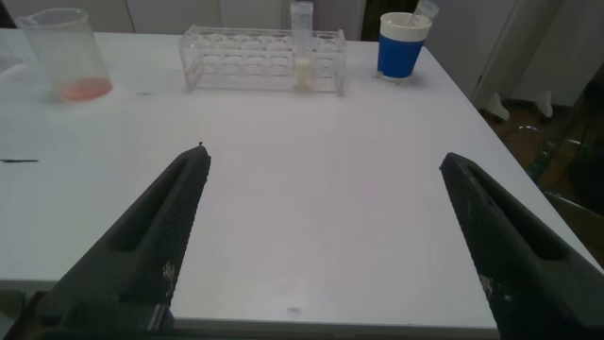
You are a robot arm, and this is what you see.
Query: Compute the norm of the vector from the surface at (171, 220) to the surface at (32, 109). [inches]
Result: Around 18.9 in.
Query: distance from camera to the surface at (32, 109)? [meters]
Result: Its depth is about 0.420 m.
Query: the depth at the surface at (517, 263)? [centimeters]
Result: 7.7 cm from the camera.
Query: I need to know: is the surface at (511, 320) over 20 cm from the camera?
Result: no
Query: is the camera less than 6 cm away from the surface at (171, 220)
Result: no
